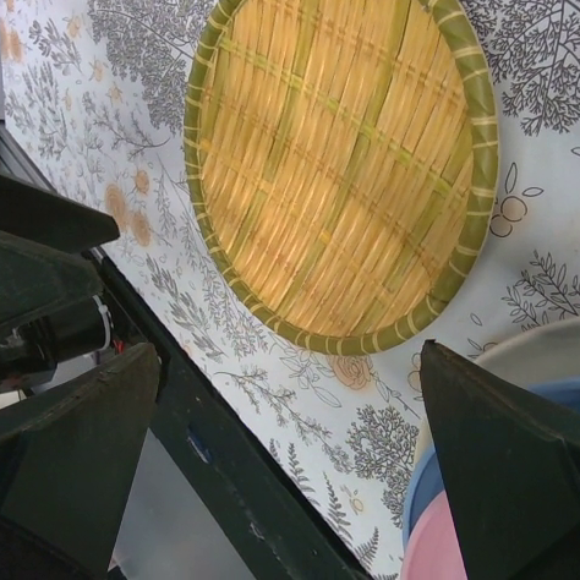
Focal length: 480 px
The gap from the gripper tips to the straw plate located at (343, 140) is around 10.8 centimetres.
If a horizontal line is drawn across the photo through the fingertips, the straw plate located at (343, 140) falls above it.
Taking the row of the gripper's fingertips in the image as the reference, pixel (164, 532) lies below it.
